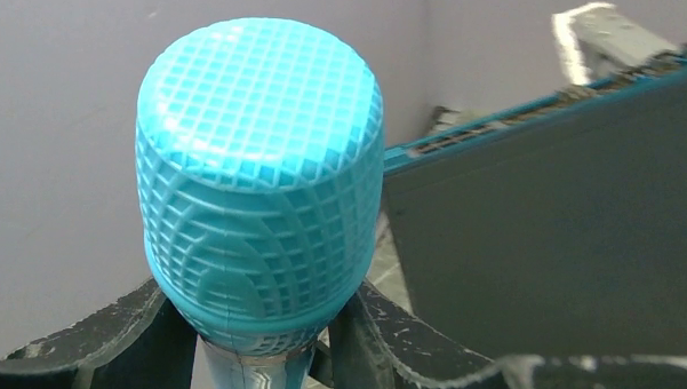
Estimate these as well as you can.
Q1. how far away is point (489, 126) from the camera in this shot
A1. 36.8 cm from the camera.

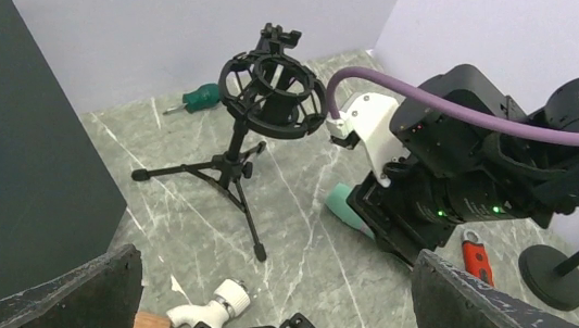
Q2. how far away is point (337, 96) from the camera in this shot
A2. 85.2 cm from the camera.

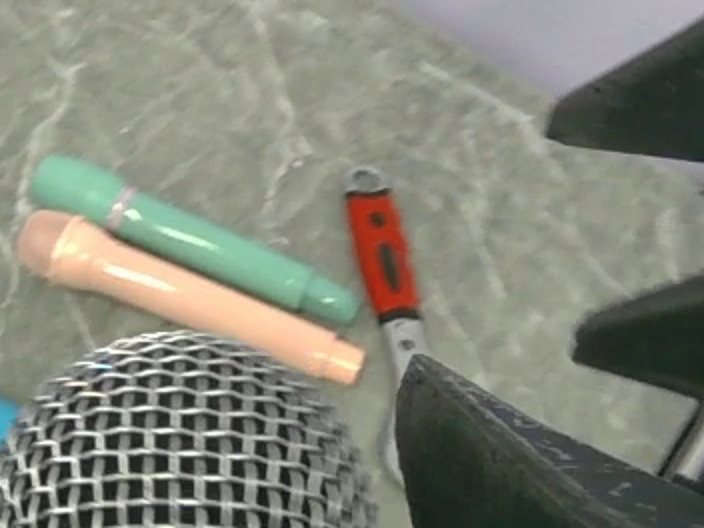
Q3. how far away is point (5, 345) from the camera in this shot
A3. 52.9 cm from the camera.

